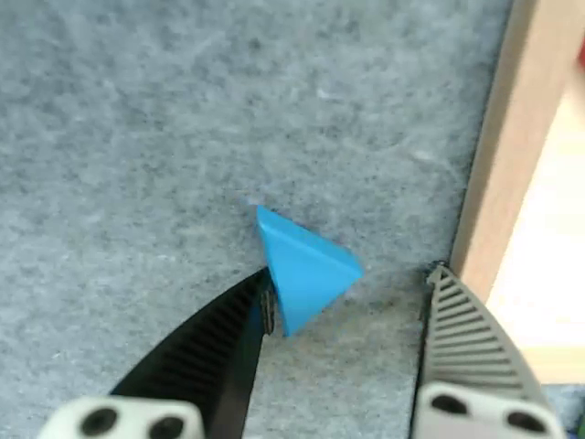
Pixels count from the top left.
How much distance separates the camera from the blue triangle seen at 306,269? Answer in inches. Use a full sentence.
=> The distance between the camera and the blue triangle seen at 306,269 comes out to 4.3 inches.
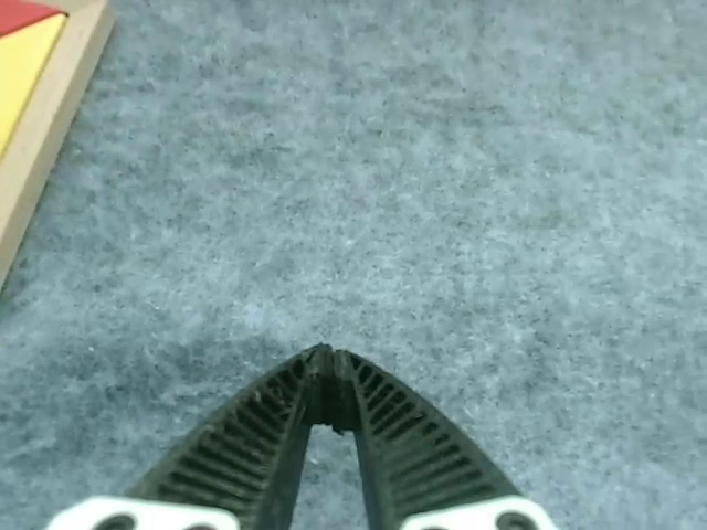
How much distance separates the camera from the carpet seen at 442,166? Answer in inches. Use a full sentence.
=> The distance between the camera and the carpet seen at 442,166 comes out to 6.7 inches.
